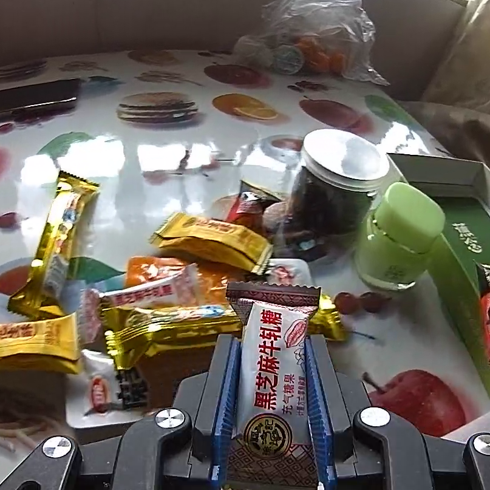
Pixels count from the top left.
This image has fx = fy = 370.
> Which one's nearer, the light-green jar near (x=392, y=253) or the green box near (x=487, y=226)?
Going with the light-green jar.
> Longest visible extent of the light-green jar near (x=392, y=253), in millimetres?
Around 76 millimetres, longest side.
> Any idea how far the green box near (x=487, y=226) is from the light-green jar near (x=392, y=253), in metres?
About 0.188 metres.
